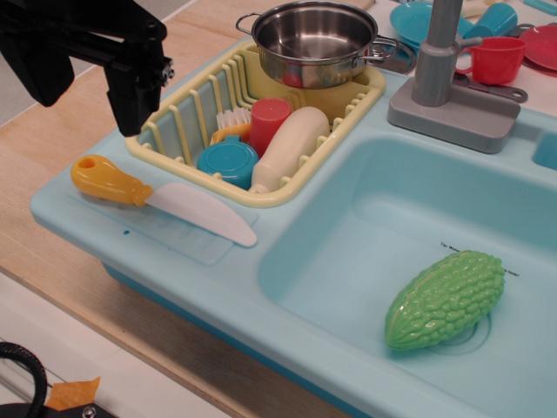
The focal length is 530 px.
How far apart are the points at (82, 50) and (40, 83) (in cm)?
4.3
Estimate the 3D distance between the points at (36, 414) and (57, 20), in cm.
19.1
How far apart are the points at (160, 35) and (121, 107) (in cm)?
4.9
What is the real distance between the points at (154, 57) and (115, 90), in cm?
2.7
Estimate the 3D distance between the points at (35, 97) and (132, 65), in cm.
8.1
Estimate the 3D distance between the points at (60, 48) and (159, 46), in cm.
5.7
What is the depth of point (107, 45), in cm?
25.5
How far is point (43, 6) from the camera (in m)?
0.233
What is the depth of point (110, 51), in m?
0.253
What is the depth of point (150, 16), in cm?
24.1
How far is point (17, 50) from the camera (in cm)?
26.0
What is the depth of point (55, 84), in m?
0.295
